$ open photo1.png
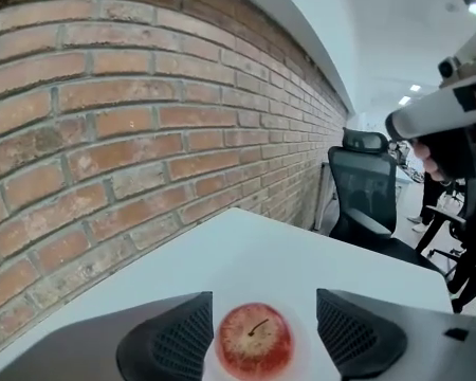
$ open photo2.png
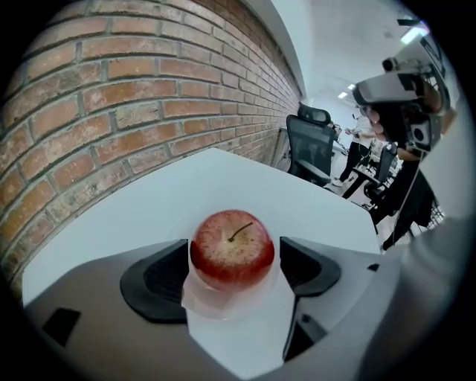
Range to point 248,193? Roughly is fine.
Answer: approximately 24 cm
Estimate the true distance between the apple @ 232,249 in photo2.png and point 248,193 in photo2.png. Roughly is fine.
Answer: approximately 17 cm
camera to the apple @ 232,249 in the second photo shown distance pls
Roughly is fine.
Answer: approximately 8 cm
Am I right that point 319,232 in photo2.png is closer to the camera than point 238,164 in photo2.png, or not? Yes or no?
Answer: yes
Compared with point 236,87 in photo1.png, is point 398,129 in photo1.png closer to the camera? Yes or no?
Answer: yes
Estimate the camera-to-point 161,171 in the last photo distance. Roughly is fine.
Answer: approximately 27 cm
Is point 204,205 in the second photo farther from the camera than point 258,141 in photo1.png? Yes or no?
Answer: no
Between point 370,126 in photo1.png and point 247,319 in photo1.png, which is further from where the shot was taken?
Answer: point 370,126 in photo1.png
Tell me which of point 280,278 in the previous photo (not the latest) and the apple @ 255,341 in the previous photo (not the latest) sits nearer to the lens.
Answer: the apple @ 255,341 in the previous photo (not the latest)
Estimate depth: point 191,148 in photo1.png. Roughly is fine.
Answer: approximately 38 cm
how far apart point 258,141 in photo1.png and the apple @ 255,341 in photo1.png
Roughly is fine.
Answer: approximately 56 cm
